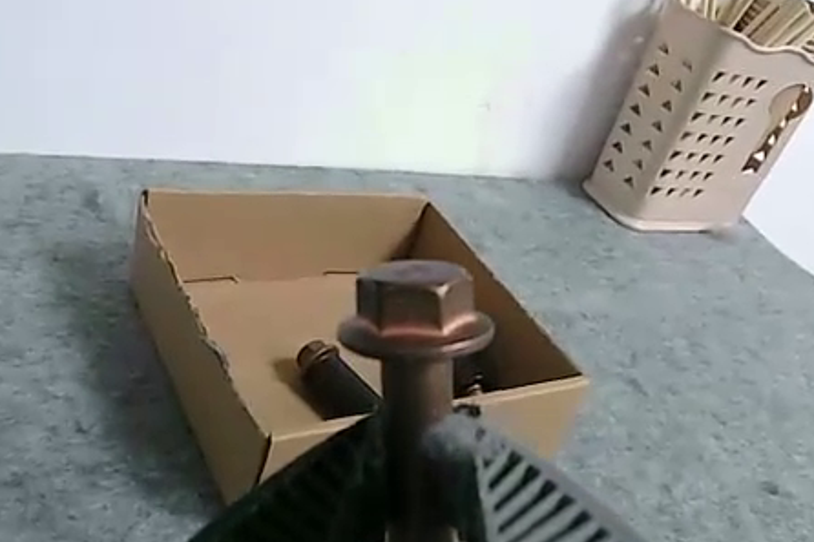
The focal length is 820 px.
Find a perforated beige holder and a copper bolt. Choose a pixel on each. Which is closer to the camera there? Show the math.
Perforated beige holder: at (710, 92), depth ≈ 56.0 cm
Copper bolt: at (417, 422), depth ≈ 11.2 cm
Comparison: 11.2 < 56.0
Answer: copper bolt
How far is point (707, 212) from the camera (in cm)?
64.2
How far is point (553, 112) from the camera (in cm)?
60.7
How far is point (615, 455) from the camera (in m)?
0.39
